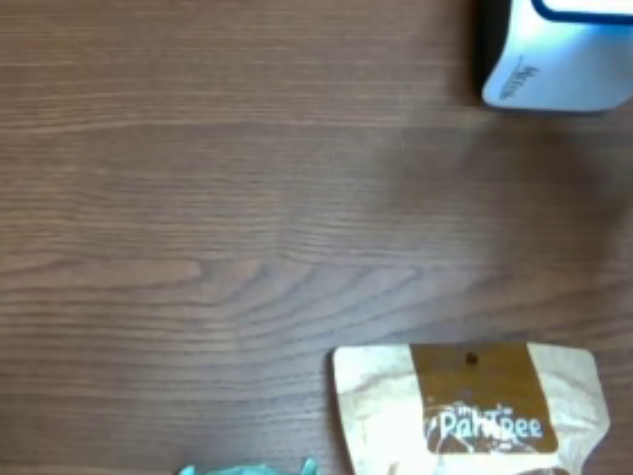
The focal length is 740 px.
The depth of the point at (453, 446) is 15.7 inches.
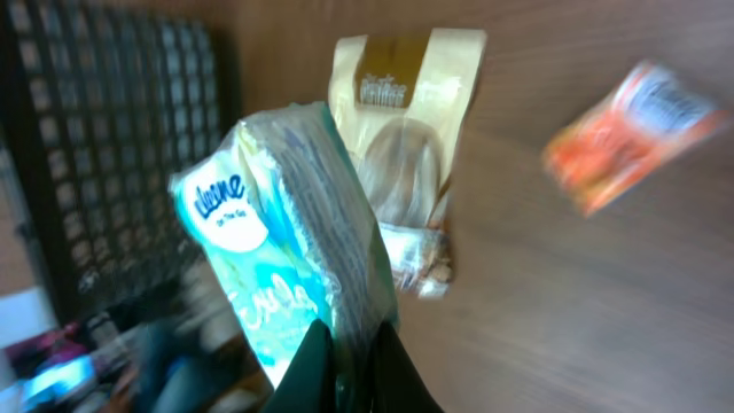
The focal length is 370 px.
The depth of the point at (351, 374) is 3.2 inches.
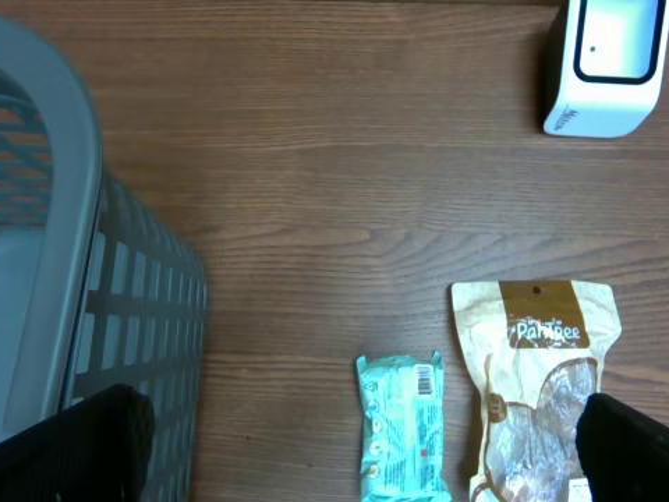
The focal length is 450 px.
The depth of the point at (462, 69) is 18.3 inches.
